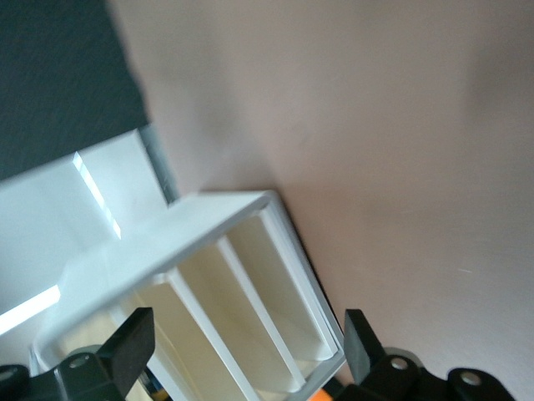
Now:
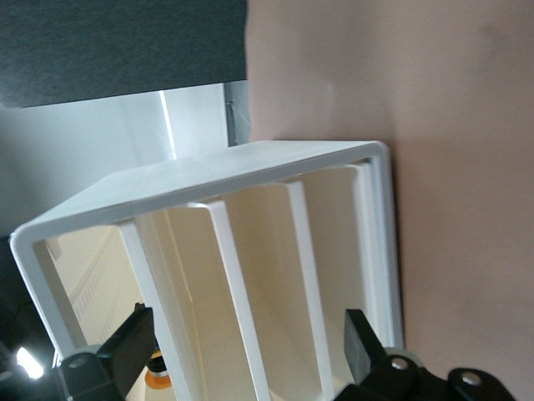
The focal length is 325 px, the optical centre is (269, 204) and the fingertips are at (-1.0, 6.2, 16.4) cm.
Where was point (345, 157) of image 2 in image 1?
[250, 208]
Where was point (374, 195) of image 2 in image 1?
[279, 226]
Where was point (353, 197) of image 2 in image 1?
[267, 234]
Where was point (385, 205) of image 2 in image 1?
[288, 230]
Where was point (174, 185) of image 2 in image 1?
[137, 269]
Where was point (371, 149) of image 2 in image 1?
[265, 198]
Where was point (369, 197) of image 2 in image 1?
[276, 229]
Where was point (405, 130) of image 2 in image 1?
[282, 179]
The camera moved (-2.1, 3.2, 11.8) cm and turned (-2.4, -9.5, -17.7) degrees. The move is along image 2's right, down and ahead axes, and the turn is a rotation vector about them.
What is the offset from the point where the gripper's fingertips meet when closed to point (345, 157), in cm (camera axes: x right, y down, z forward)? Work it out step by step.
Match in image 1: (250, 208)
Lens distortion: small
Corrected for the turn = (250, 208) rotated by (2.4, 9.5, 17.7) degrees = (305, 197)
Shift in x = 305 - 345 = -40 px
Pixels from centre = 305 - 269 = 36 px
Depth = (focal length * move right - pixels from centre * move ahead) / shift = (325 * (-2.1) - 36 * 11.8) / (-40) = (-682.5 - 424.8) / (-40) = -1107.3 / (-40) = 27.7 cm
Right of the camera = (x - centre x) * depth / focal length = (345 - 269) * 27.7 / 325 = 6.5 cm
Down from the camera = (y - centre y) * depth / focal length = (157 - 204) * 27.7 / 325 = -4.0 cm
From the fingertips = (right, down, depth) - fingertips = (6.5, -4.0, 27.7) - (-1.0, 6.2, 16.4) = (7.5, -10.2, 11.3) cm
Between the fingers? no
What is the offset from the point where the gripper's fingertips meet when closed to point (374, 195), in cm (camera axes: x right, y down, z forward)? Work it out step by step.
Match in image 1: (279, 226)
Lens distortion: small
Corrected for the turn = (279, 226) rotated by (2.4, 9.5, 17.7) degrees = (328, 223)
Shift in x = 328 - 374 = -46 px
Pixels from centre = 328 - 269 = 59 px
Depth = (focal length * move right - pixels from centre * move ahead) / shift = (325 * (-2.1) - 59 * 11.8) / (-46) = (-682.5 - 696.2) / (-46) = -1378.7 / (-46) = 30.0 cm
Right of the camera = (x - centre x) * depth / focal length = (374 - 269) * 30.0 / 325 = 9.7 cm
Down from the camera = (y - centre y) * depth / focal length = (195 - 204) * 30.0 / 325 = -0.8 cm
From the fingertips = (right, down, depth) - fingertips = (9.7, -0.8, 30.0) - (-1.0, 6.2, 16.4) = (10.7, -7.0, 13.6) cm
Between the fingers? no
